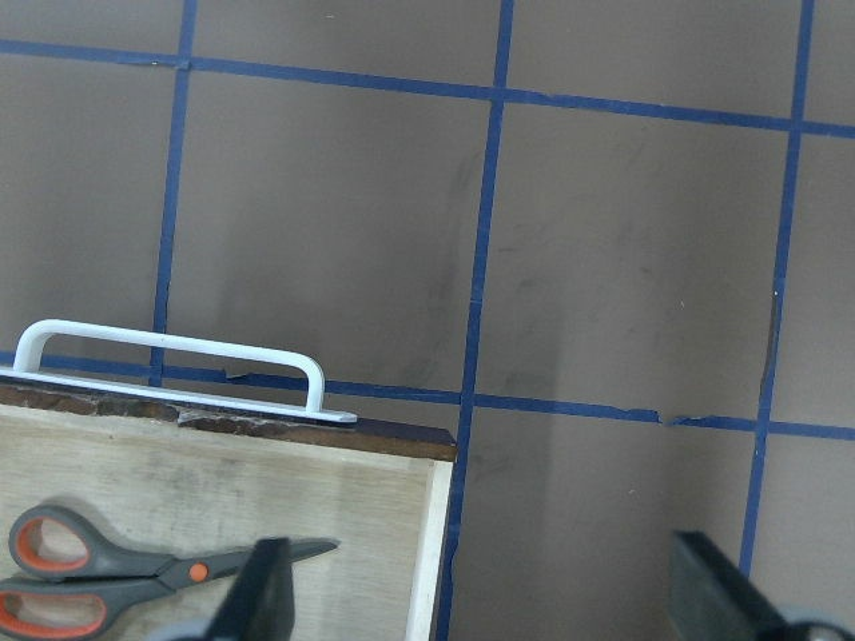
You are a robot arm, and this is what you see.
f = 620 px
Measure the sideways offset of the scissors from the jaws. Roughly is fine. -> Left 21 cm
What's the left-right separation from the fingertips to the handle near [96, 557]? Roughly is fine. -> Left 21 cm
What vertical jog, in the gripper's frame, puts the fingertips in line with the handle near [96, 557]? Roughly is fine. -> Down 10 cm
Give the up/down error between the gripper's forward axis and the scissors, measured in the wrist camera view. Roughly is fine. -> Down 11 cm
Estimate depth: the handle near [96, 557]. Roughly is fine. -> 36 cm
